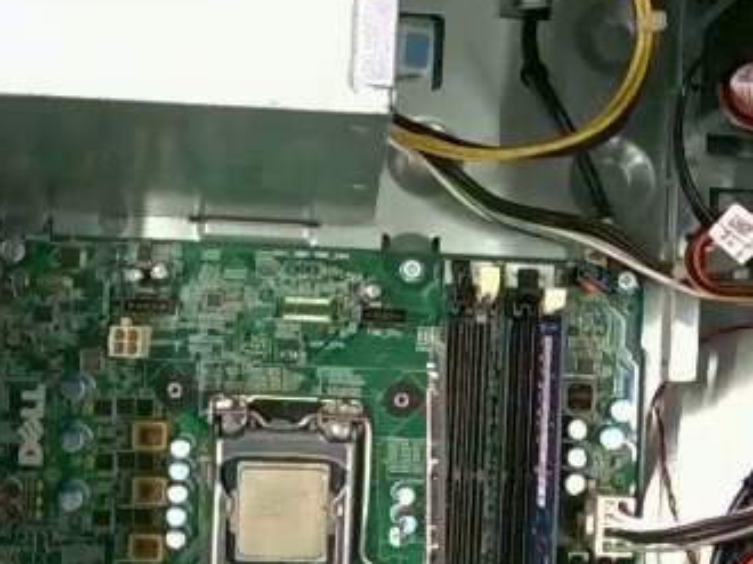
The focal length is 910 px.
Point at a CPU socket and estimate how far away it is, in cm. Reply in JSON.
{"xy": [290, 492], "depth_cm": 29.5}
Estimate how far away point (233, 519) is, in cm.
29.4
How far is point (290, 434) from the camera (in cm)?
29.7
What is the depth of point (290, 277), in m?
0.302
